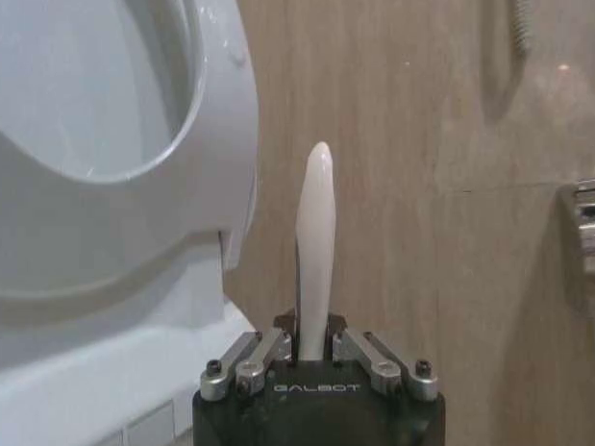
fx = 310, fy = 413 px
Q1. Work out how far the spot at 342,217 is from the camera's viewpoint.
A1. I'd estimate 65.3 cm.

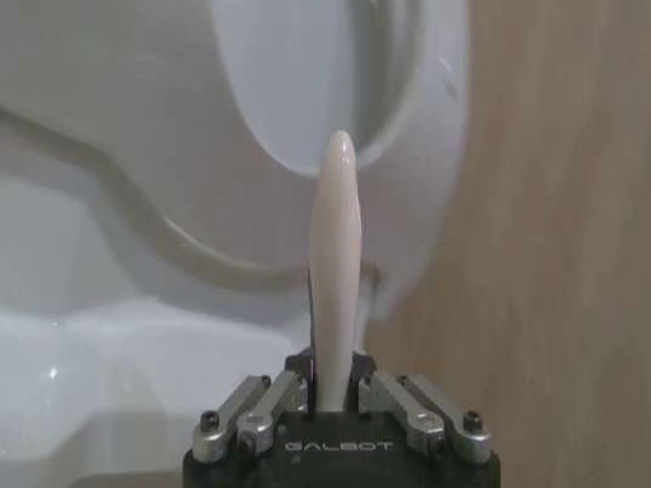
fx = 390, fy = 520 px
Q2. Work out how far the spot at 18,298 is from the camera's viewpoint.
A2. I'd estimate 22.5 cm.

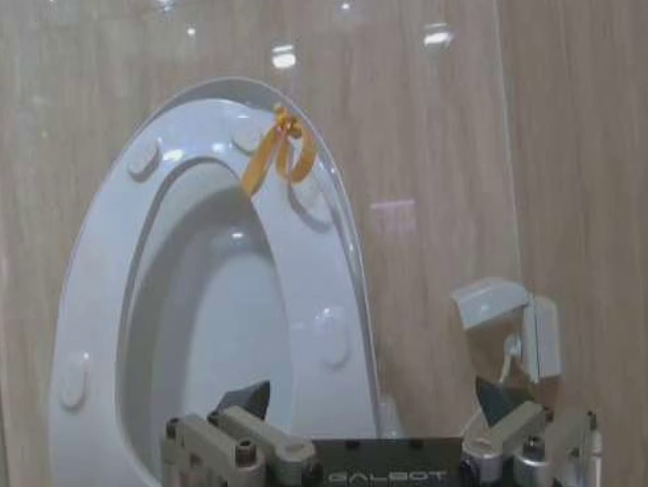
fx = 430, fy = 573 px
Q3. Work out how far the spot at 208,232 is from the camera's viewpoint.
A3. I'd estimate 56.1 cm.

